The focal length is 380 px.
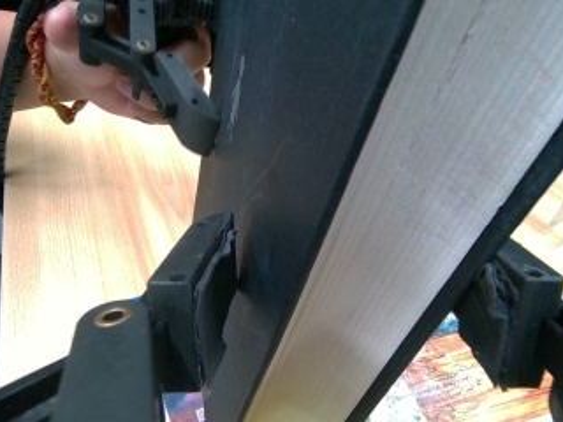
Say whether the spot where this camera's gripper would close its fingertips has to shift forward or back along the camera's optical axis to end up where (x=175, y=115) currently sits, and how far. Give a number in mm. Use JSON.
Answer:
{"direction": "forward", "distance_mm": 48}

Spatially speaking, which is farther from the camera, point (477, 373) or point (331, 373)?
point (477, 373)

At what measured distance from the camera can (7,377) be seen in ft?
0.704

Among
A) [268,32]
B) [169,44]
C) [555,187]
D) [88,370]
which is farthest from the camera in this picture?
[555,187]

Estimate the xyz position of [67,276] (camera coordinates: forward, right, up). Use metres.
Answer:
(0.268, -0.145, -0.045)

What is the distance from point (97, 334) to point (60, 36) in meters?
0.184

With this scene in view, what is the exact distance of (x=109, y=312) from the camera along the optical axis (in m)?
0.065

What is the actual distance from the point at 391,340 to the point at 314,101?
43 millimetres

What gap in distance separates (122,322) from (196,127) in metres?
0.109

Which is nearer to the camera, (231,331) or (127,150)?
(231,331)

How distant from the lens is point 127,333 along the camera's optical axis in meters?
0.059

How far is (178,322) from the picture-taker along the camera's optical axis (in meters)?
0.066

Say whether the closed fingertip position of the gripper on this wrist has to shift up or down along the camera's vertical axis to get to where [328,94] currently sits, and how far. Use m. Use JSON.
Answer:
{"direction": "up", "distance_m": 0.024}

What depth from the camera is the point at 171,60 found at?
0.525 feet

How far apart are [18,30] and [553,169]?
314 mm

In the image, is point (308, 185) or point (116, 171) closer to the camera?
point (308, 185)

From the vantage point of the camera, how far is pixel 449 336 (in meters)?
0.182

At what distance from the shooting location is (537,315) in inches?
2.53

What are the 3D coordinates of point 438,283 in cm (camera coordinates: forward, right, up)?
(5.9, 2.5, -1.2)

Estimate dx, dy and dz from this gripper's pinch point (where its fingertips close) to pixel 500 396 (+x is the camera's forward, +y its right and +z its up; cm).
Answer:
(4.4, 7.7, -7.3)

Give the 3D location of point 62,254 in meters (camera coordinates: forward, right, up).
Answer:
(0.283, -0.156, -0.031)

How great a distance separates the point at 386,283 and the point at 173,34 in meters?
0.199

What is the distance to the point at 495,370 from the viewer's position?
0.069 metres

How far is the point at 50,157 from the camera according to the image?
368mm

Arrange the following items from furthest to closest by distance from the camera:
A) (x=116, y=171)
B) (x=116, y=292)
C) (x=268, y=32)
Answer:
1. (x=116, y=171)
2. (x=116, y=292)
3. (x=268, y=32)

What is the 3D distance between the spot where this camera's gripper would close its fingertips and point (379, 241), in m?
0.055

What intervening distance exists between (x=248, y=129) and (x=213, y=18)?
0.142m
